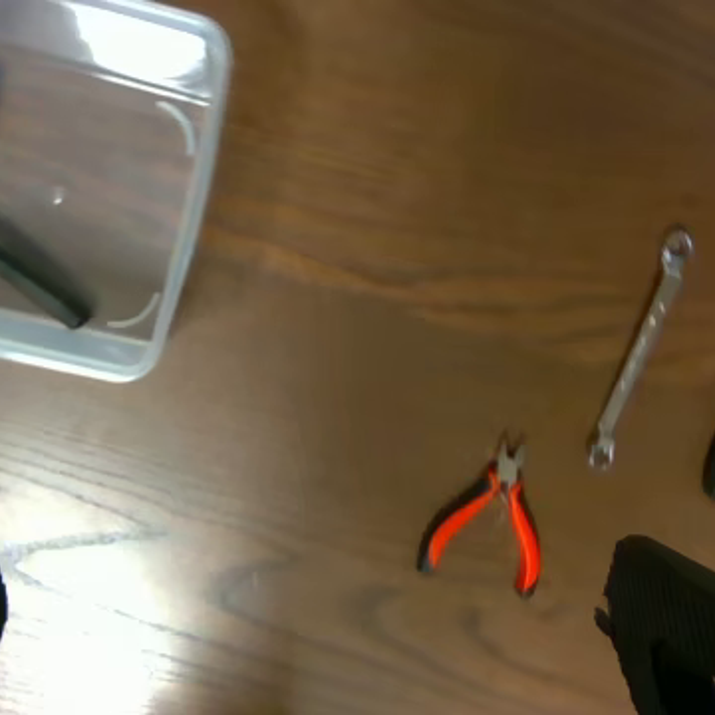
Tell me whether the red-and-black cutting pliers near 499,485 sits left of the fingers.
no
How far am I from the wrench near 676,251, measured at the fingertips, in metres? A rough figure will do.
0.43 metres
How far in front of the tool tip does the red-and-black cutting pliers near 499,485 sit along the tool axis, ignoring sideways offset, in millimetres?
284 millimetres
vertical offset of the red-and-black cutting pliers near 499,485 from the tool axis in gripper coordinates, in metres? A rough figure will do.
0.19 metres down
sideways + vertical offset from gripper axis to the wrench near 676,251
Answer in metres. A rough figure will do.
0.25 metres right, 0.04 metres down
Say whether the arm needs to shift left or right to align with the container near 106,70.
left
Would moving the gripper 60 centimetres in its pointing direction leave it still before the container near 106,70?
no
